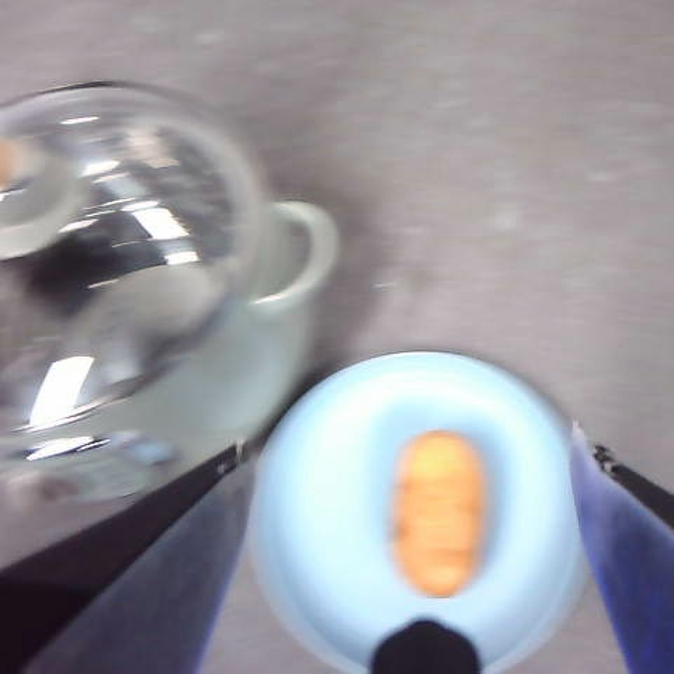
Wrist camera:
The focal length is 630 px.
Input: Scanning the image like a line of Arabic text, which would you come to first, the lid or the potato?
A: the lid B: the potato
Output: B
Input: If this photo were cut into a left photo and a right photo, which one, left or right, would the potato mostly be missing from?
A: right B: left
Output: B
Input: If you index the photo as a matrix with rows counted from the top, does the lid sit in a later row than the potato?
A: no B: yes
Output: A
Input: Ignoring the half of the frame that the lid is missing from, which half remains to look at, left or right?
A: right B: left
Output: B
